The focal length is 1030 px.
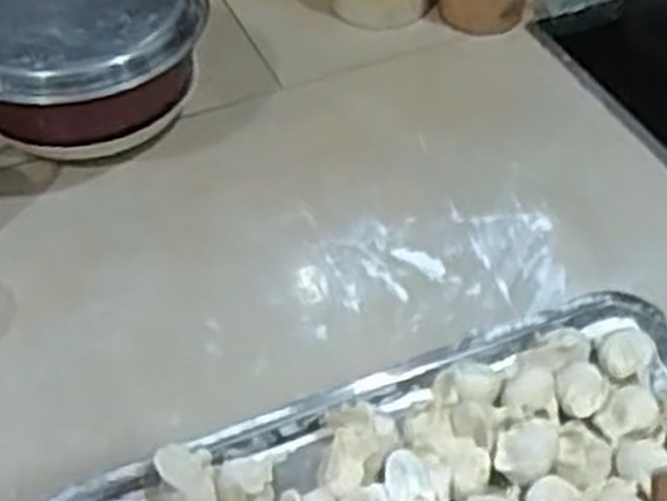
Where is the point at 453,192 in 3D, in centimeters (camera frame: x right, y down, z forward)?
(9.4, -4.6, 79.8)

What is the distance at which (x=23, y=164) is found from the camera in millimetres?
813

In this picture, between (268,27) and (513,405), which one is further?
(268,27)

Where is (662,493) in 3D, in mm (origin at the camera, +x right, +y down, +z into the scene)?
(154, 113, 490)

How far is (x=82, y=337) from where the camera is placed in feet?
2.321

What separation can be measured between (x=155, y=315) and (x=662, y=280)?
36.0 centimetres

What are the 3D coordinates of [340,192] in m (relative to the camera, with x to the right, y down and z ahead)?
(0.006, -0.046, 0.799)

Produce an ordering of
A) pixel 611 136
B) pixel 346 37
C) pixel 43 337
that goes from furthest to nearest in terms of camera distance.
pixel 346 37 → pixel 611 136 → pixel 43 337

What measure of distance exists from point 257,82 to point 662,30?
37.7cm

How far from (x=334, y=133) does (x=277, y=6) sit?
0.203 meters

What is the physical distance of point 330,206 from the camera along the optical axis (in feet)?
2.576

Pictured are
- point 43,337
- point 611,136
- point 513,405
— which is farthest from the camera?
point 611,136

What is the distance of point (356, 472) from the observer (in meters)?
0.613

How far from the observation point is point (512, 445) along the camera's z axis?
0.619 metres

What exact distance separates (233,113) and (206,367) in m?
0.269

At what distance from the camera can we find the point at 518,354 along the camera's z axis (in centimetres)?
67.2

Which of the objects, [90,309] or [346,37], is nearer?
[90,309]

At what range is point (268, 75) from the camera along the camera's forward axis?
910mm

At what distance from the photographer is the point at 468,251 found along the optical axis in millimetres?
759

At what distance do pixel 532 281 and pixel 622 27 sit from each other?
1.198ft

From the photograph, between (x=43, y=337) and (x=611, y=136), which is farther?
(x=611, y=136)

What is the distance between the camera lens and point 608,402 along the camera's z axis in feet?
2.101

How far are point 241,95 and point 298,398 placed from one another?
333mm
